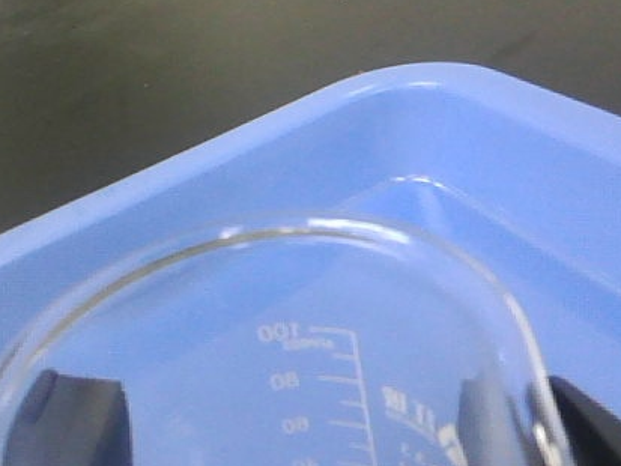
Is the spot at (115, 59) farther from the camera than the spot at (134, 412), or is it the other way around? spot at (115, 59)
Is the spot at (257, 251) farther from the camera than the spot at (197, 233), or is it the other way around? spot at (197, 233)
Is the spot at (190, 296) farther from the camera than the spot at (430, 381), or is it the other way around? spot at (190, 296)
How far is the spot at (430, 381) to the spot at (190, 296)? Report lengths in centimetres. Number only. 4.9
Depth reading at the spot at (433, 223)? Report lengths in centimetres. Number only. 21.2
